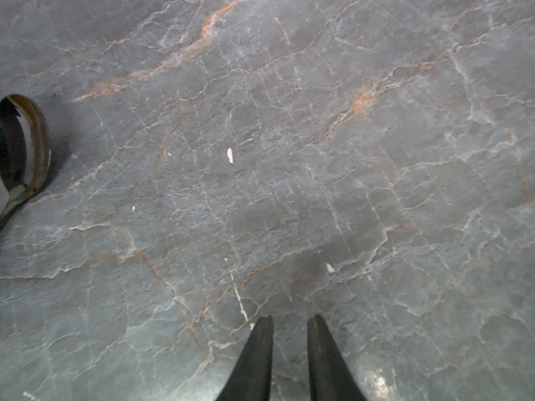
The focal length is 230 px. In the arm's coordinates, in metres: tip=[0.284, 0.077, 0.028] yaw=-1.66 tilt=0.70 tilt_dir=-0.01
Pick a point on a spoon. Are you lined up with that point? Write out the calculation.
Spoon: at (29, 149)
Where the gripper would land, going straight down: (294, 315)
Error right in the picture ≈ -0.146 m
Error up in the picture ≈ 0.079 m
Picture right, in the arm's axes = (cos(yaw), sin(yaw)) = (cos(-1.66), sin(-1.66)) = (-0.089, -0.996)
Picture up, in the arm's axes = (-sin(yaw), cos(yaw)) = (0.996, -0.089)
Move = error right × picture right + error up × picture up = -0.146 × (-0.089, -0.996) + 0.079 × (0.996, -0.089) = (0.092, 0.138) m
Target = tip + move = (0.284, 0.077) + (0.092, 0.138) = (0.376, 0.215) m
Distance to move = √(0.092² + 0.138²) = 0.166 m
Lined up (within 0.02 m)? 0.166 ≥ 0.02, so no
